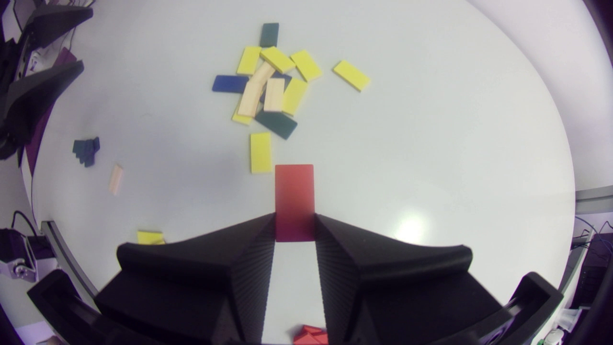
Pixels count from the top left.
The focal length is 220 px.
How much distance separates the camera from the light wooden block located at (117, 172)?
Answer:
Around 225 mm
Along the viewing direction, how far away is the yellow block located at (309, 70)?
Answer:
Around 240 mm
